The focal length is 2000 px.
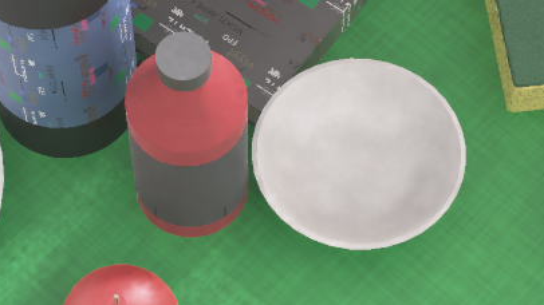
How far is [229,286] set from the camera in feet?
3.91

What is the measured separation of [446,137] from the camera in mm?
1210

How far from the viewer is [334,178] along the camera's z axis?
3.999ft

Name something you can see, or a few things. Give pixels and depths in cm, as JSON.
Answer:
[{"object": "bottle", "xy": [188, 137], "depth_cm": 110.0}]

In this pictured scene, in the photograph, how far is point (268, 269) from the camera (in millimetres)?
1196

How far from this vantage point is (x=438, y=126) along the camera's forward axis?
47.86 inches
